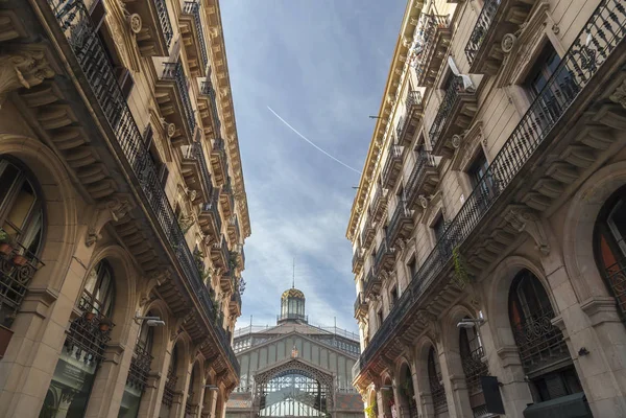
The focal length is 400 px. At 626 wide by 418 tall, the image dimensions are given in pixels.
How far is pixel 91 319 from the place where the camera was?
9.77 meters

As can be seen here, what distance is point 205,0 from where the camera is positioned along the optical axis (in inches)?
733

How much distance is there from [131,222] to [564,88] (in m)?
10.4

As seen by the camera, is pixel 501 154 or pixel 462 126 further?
pixel 462 126

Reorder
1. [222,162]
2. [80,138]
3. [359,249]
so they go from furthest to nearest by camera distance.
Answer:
[359,249] → [222,162] → [80,138]

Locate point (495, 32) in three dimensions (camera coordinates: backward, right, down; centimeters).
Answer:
(-1127, 509, -492)

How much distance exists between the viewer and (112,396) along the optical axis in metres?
10.4

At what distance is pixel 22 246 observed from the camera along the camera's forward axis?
7.75 metres

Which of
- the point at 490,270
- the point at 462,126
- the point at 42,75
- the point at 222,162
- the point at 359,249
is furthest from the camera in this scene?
the point at 359,249

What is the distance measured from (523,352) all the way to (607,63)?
7.60 meters

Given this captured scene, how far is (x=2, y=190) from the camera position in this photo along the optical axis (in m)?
7.30

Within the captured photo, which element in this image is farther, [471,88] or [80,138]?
[471,88]

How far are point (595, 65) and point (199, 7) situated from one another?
595 inches

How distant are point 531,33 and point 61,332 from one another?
13.1 metres

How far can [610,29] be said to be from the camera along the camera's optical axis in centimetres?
705

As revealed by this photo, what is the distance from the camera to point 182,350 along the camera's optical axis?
56.2ft

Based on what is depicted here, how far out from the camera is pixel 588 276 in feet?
27.0

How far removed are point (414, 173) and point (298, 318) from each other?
52.5m

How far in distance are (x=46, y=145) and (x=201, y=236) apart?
1201cm

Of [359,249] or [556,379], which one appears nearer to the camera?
[556,379]

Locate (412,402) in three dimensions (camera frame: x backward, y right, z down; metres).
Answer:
(-19.03, 4.70, 9.14)

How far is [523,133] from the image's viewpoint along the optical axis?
10273 millimetres

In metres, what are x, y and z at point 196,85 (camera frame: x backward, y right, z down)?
(-17.56, -5.07, -5.39)
